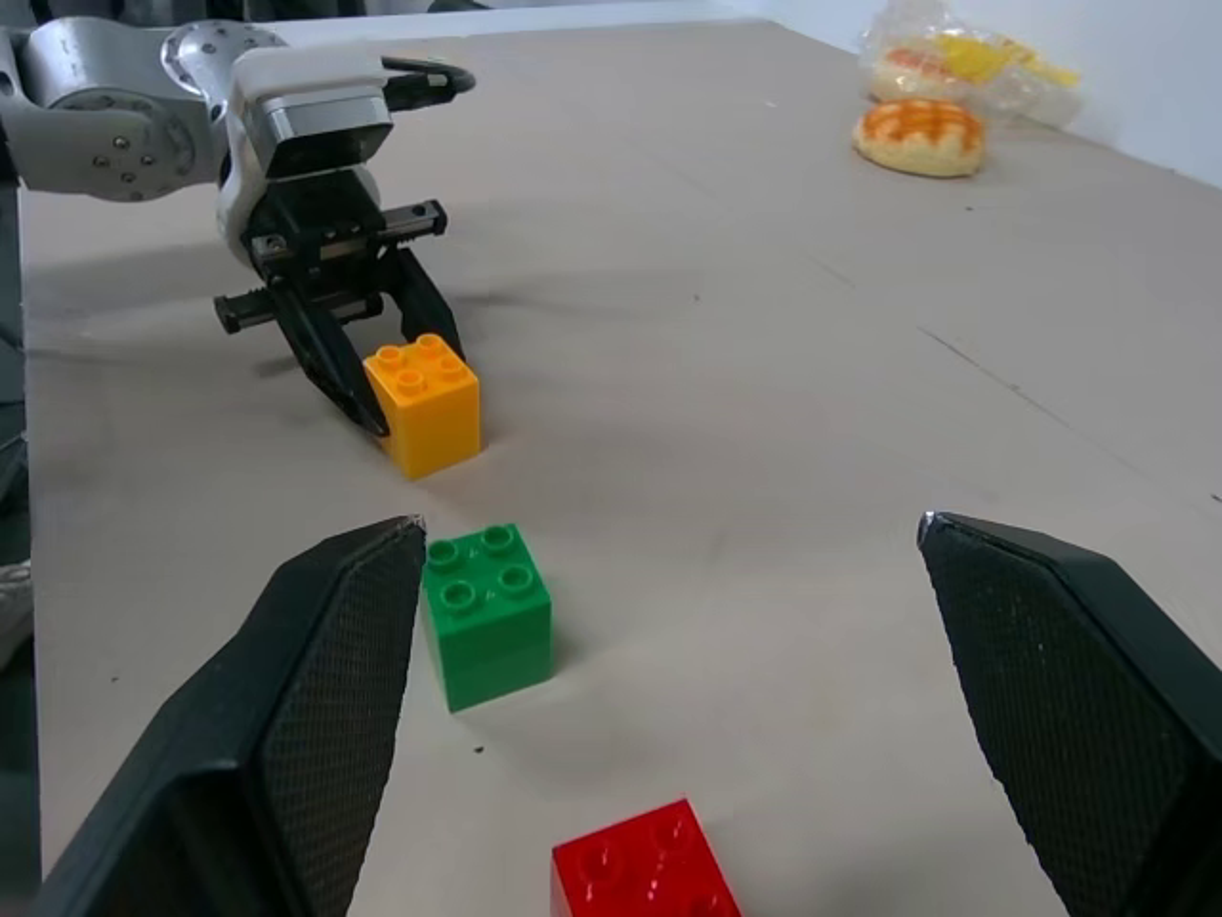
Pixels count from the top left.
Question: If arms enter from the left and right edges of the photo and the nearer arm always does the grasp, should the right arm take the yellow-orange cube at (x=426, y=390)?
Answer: no

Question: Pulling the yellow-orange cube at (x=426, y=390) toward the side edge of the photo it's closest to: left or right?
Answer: left

